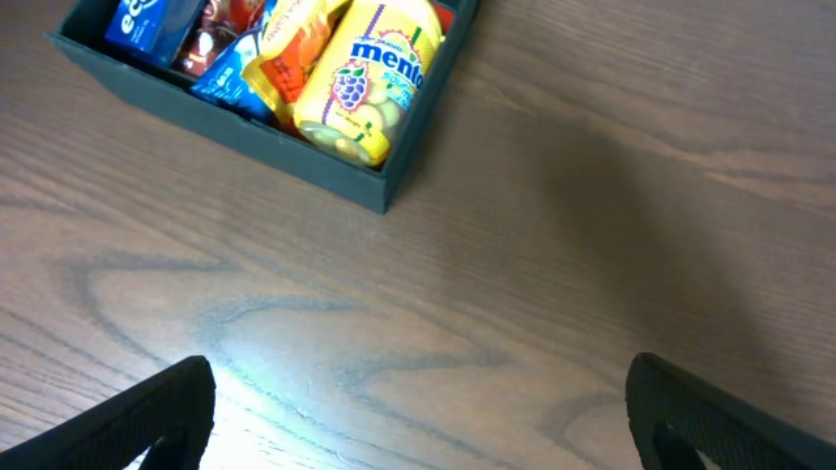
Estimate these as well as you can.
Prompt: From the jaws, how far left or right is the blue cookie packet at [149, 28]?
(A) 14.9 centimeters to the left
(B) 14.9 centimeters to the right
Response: A

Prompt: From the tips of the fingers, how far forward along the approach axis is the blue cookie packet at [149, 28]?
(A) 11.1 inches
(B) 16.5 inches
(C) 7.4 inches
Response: C

